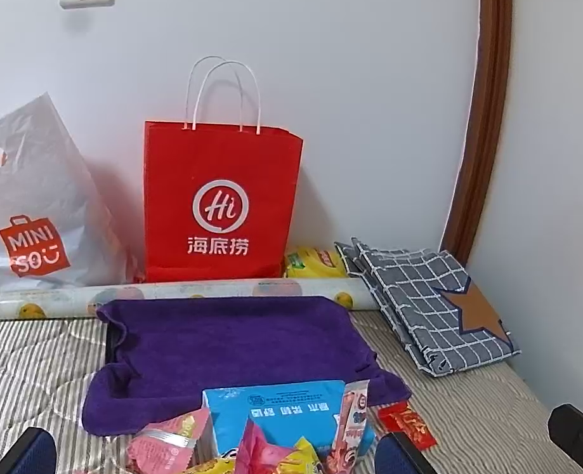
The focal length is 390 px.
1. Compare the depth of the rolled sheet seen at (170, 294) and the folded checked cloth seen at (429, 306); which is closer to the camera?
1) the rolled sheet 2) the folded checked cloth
1
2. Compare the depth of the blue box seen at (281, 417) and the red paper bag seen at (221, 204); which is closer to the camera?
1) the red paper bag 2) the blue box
2
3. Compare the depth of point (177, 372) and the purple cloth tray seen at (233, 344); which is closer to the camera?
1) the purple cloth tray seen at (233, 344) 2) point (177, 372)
2
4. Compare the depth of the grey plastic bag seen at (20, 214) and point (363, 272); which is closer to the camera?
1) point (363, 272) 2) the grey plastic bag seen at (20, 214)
2
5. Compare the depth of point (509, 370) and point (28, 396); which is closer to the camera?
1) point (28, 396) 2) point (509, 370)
1
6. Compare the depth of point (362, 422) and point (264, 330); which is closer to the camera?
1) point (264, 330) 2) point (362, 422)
2
